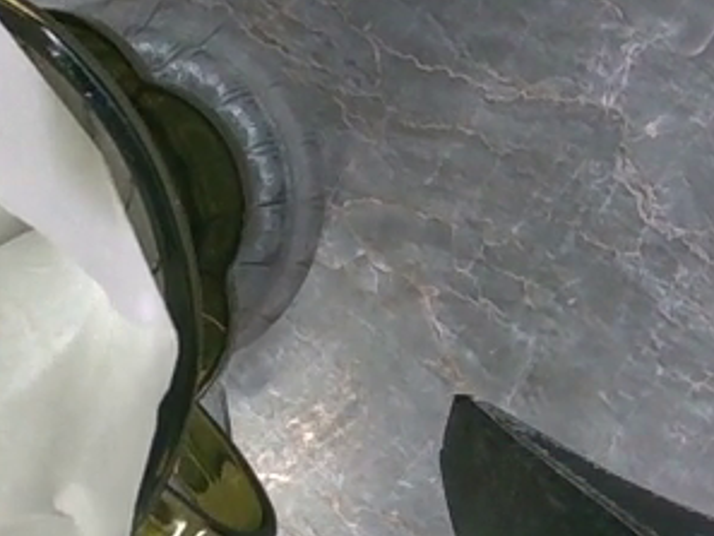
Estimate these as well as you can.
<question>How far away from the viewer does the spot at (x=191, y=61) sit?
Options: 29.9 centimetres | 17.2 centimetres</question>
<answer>29.9 centimetres</answer>
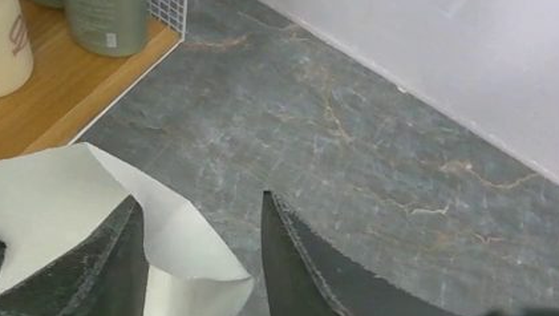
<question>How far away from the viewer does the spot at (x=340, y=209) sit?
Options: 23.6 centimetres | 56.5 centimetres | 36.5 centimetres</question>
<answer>56.5 centimetres</answer>
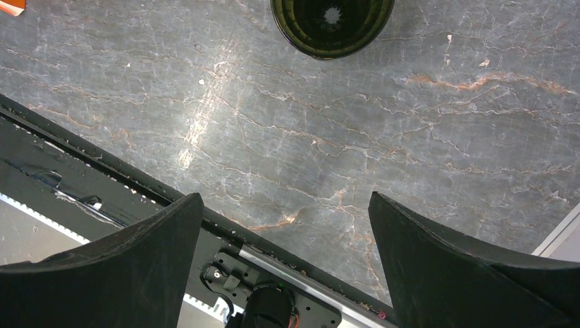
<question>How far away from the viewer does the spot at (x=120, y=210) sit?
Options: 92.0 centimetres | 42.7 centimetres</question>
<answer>42.7 centimetres</answer>
